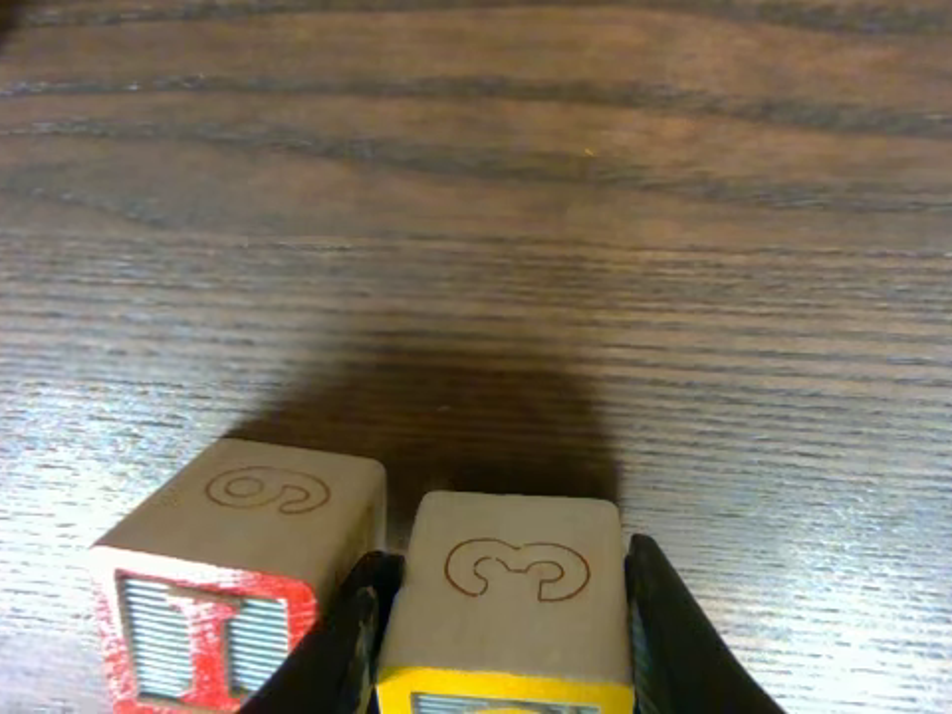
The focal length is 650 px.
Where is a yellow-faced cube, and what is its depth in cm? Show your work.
Location: (508, 641)
Edges: (395, 602), (625, 602)
Span in the image = 625 - 395 = 230 px
Physical span: about 2.9 cm
Depth = focal length * physical span / span in the image = 650 * 2.9 / 230 = 8.2 cm
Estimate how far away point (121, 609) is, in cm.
8.2
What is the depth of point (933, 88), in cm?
7.7
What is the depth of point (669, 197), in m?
0.085
